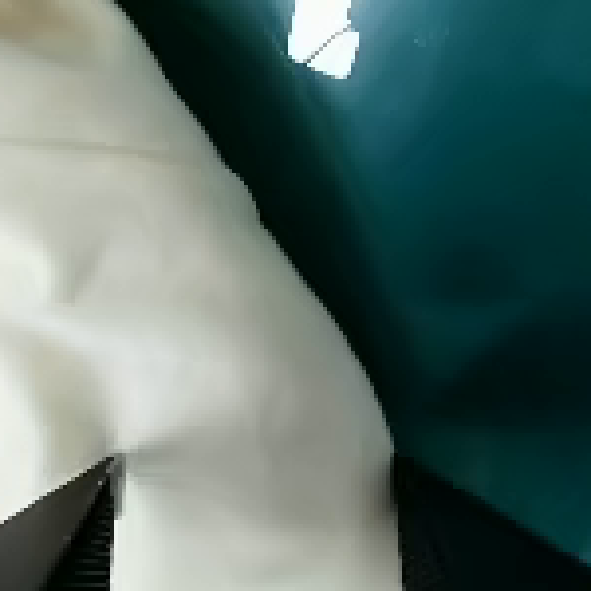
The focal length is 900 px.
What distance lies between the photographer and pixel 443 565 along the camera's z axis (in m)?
0.141

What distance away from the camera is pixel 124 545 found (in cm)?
16.9

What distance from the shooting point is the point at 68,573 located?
0.128 meters

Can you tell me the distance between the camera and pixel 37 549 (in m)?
0.121

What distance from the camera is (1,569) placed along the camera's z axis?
114 millimetres

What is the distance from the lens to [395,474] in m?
0.172

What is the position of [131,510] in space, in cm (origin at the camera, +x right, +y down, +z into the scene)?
(-3.1, 4.1, 16.7)

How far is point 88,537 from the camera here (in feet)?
0.448

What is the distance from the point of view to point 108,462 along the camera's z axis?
16.2 cm

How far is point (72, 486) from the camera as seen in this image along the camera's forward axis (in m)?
0.147
